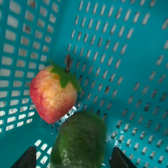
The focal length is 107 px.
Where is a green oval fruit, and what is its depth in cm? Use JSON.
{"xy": [78, 148], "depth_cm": 9.2}
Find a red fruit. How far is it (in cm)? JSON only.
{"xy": [53, 95], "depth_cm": 10.0}
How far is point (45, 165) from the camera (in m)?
0.13
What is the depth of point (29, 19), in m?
0.10
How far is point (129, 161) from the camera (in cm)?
7.5
